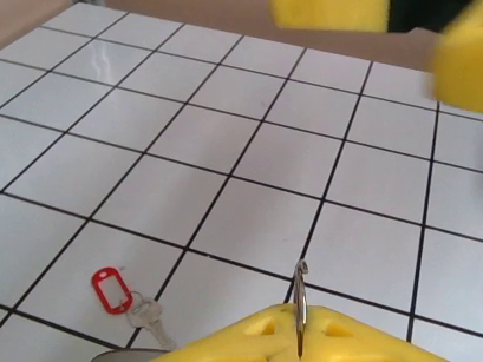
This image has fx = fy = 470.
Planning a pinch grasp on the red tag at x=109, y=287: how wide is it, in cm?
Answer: 2.1
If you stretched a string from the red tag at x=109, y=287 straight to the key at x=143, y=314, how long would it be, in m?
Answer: 0.041
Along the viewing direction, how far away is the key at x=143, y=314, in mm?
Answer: 366
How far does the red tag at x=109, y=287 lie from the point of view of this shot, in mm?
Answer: 382
